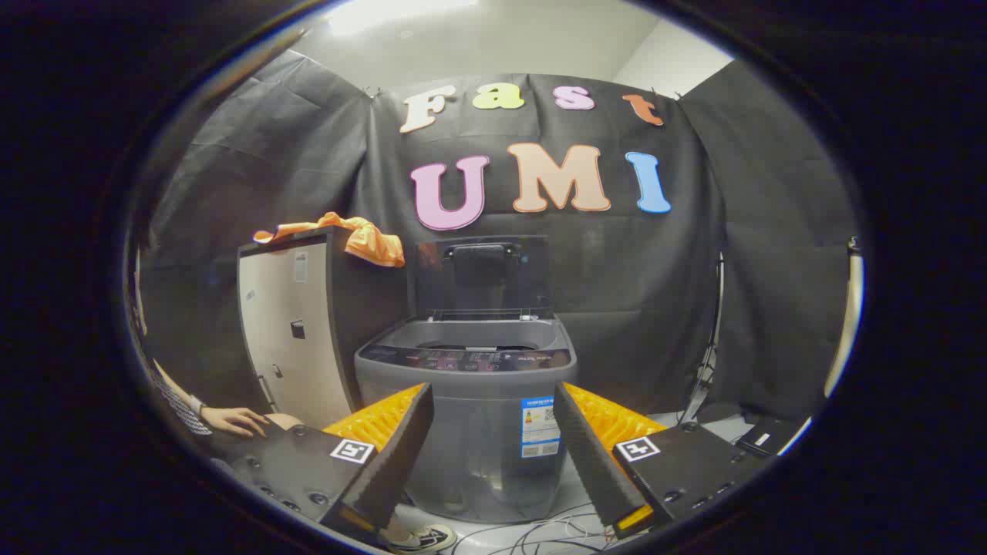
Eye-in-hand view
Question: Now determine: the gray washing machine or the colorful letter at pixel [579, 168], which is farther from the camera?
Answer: That's the colorful letter.

